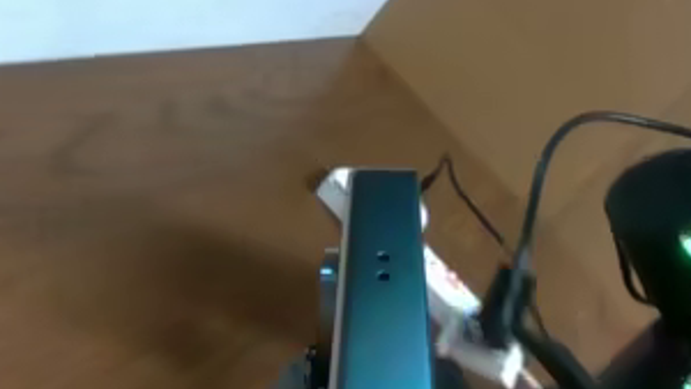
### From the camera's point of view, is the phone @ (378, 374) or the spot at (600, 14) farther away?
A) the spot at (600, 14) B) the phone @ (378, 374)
A) the spot at (600, 14)

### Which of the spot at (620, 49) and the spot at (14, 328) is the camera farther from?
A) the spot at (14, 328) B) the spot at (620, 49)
B) the spot at (620, 49)

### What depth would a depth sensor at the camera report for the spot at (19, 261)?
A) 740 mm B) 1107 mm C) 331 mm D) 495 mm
D) 495 mm

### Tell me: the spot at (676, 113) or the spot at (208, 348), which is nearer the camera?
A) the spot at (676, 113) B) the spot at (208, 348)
B) the spot at (208, 348)

